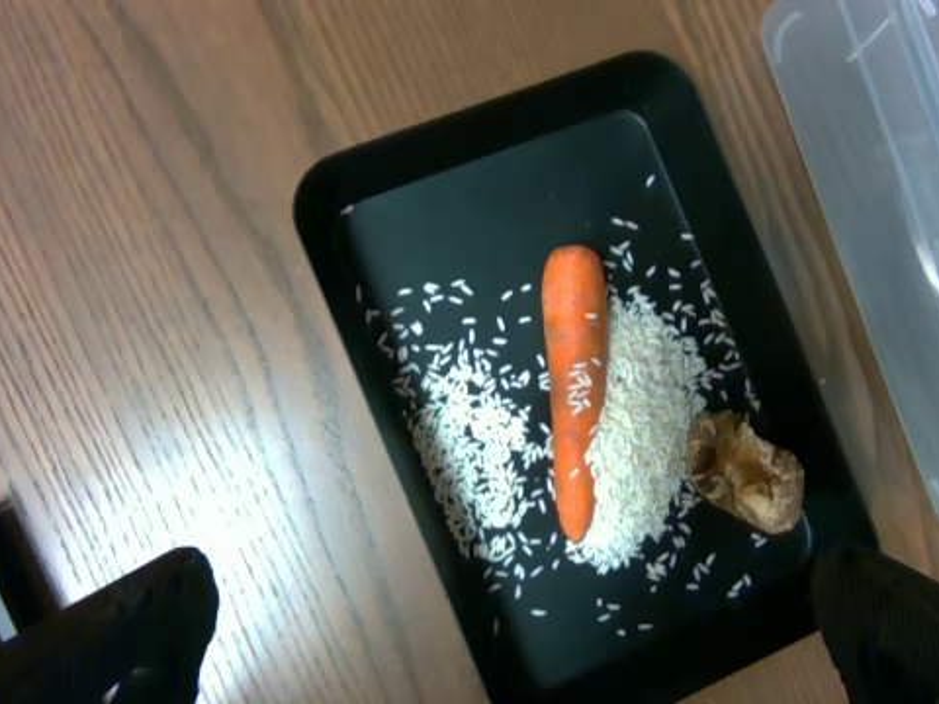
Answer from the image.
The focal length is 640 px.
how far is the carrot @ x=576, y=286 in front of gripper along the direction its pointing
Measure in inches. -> That'd be 7.9 inches.
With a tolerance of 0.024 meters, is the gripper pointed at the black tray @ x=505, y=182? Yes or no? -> yes
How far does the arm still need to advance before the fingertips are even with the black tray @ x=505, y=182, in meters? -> Estimated 0.244 meters.
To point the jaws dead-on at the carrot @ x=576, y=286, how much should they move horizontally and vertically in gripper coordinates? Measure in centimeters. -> Go 2.7 centimeters to the right and 2.7 centimeters down.
